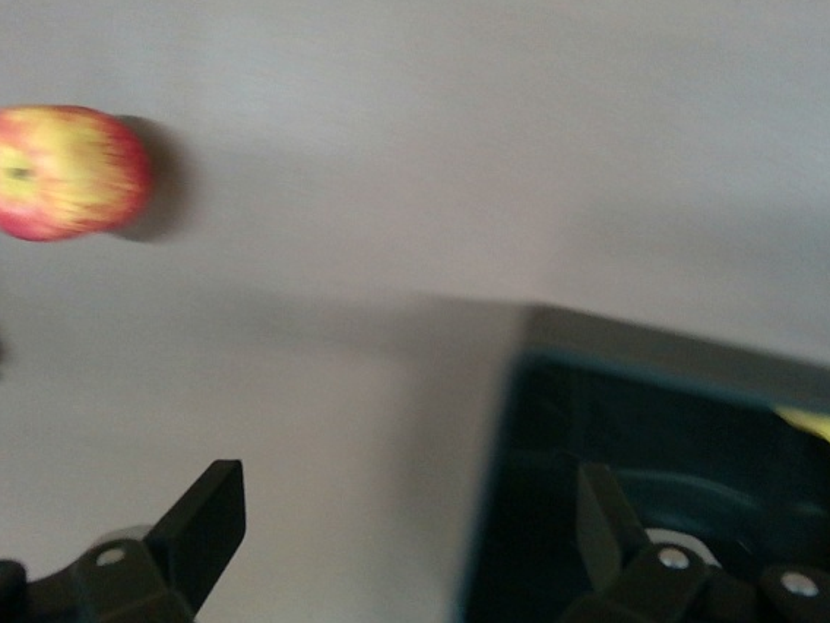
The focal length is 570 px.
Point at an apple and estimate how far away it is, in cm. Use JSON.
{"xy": [63, 173], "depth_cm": 26.5}
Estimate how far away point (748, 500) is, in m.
0.315
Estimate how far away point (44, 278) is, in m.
0.350
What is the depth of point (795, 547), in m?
0.316
